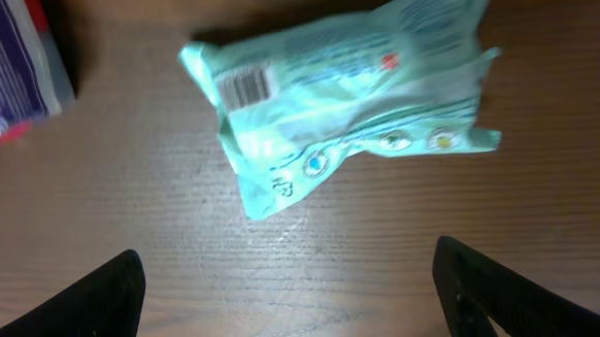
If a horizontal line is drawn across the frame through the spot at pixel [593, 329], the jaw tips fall above it.
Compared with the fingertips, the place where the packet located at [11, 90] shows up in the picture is higher.
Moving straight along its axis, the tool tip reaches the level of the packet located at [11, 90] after 4 centimeters.
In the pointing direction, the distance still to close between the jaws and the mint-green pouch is 5 centimeters.
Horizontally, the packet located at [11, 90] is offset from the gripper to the left.
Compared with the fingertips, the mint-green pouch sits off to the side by 3 centimeters to the right.
